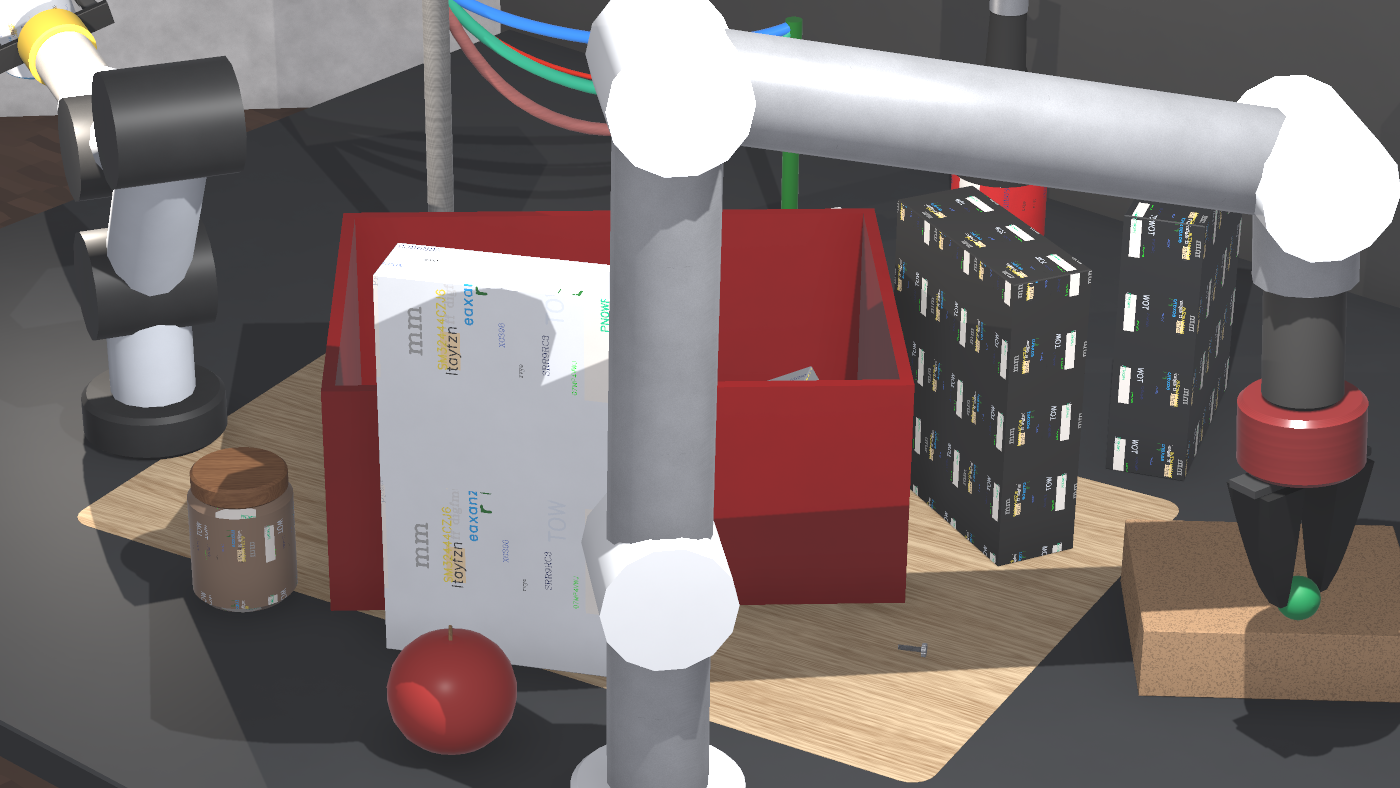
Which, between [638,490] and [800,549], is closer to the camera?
[638,490]

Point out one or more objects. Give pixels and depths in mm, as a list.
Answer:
- jar (242, 529): 2281 mm

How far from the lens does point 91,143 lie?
258.0 centimetres

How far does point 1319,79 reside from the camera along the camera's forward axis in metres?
2.76

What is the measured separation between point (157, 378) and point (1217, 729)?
84.3 cm

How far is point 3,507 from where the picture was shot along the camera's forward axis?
2449mm

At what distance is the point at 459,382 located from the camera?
2.17 metres

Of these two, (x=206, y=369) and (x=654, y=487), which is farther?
(x=206, y=369)

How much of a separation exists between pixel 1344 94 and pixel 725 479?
75.1cm

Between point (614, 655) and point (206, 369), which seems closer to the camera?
point (614, 655)

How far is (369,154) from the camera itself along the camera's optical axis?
305.6 centimetres

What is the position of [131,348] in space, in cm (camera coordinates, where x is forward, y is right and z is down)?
(249.8, -42.5, -3.4)

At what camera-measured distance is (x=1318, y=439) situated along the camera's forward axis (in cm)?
199.9

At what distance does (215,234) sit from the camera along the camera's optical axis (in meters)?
2.89

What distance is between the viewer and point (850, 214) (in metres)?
2.52

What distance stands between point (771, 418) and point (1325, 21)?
0.73 m

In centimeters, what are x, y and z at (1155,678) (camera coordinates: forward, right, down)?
(222.4, 30.3, 18.9)

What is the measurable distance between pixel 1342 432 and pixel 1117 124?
249 millimetres
